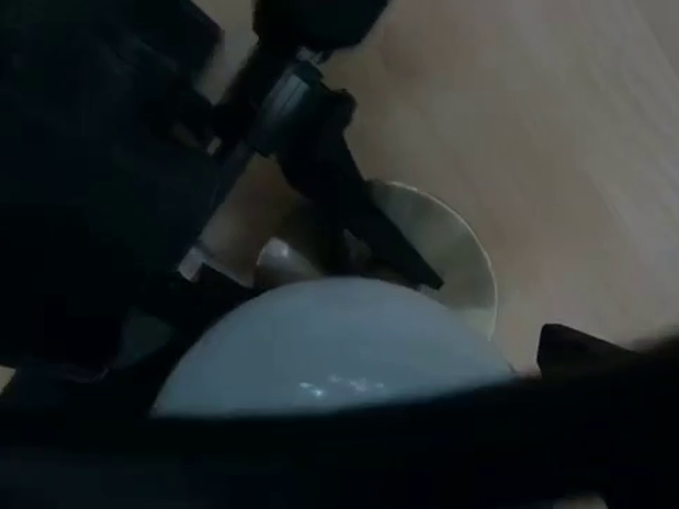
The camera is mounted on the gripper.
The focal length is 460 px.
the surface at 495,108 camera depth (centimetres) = 18.4
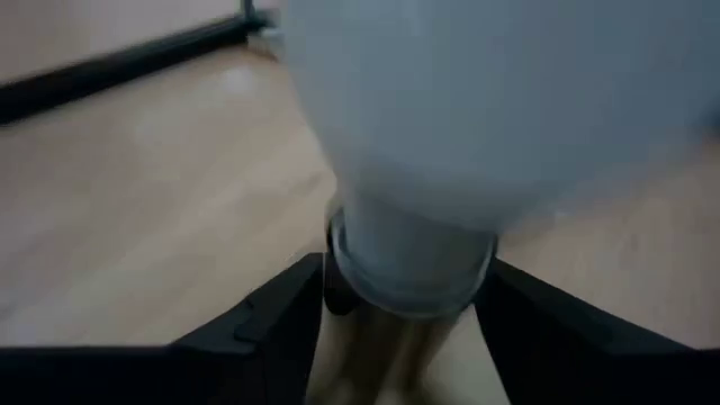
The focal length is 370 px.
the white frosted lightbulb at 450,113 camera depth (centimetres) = 5.5
